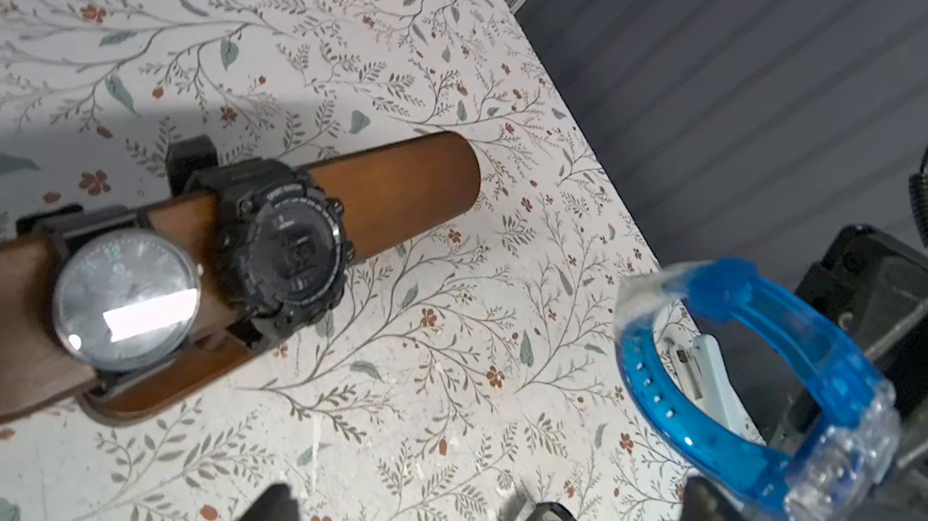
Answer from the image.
Suppose the chunky black watch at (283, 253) gets bumped leftward in the photo. Does that move it toward the centre? -> No.
Seen from the camera, would moving leftward make the gripper's sideways miss of the chunky black watch worse? -> No.
